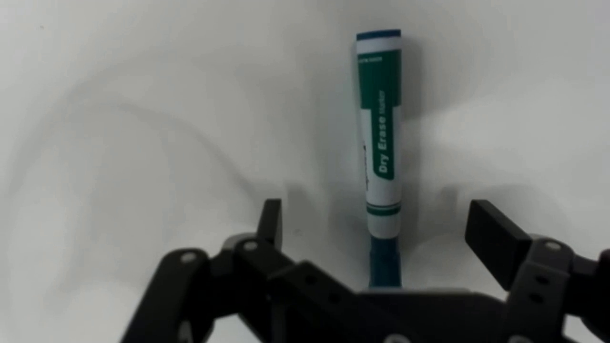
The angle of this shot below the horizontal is 72°.
